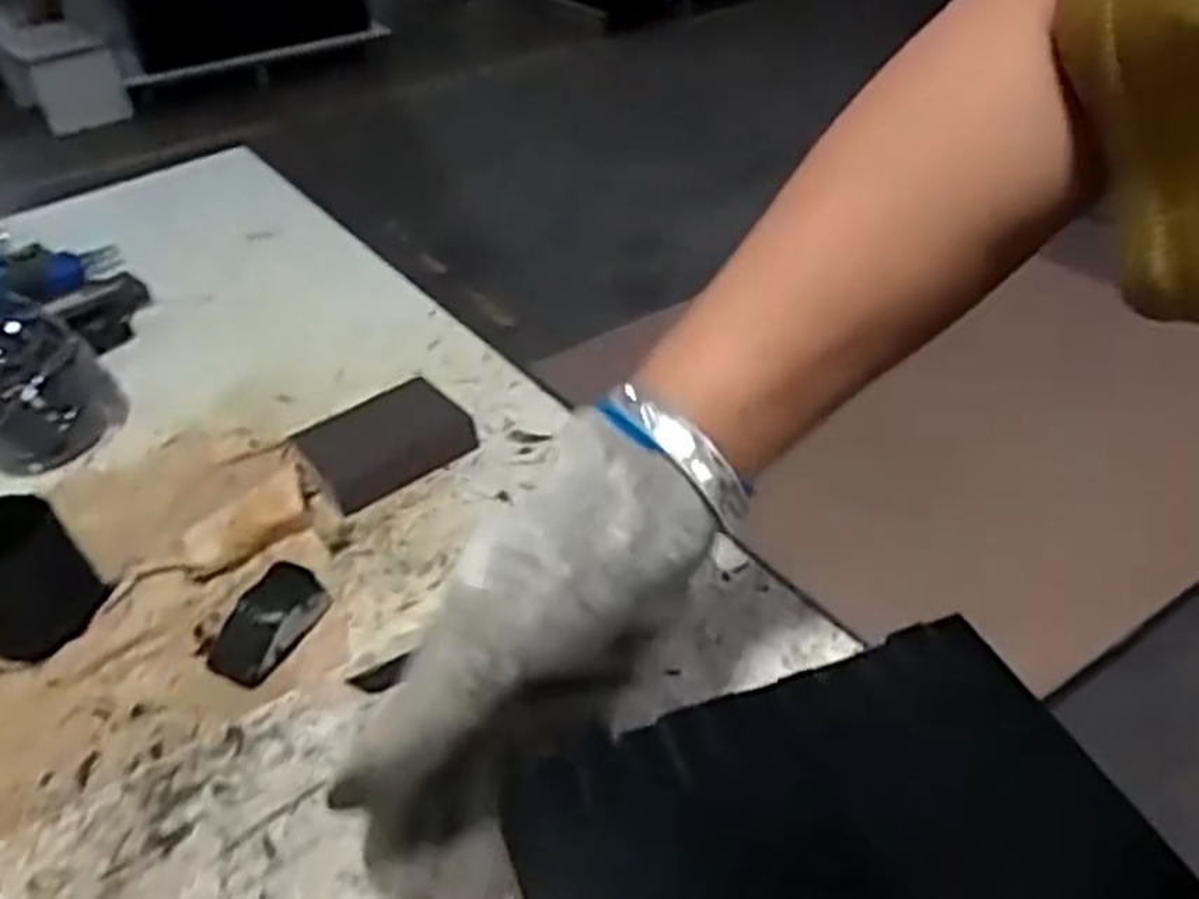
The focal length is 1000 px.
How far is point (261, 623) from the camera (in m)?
0.499
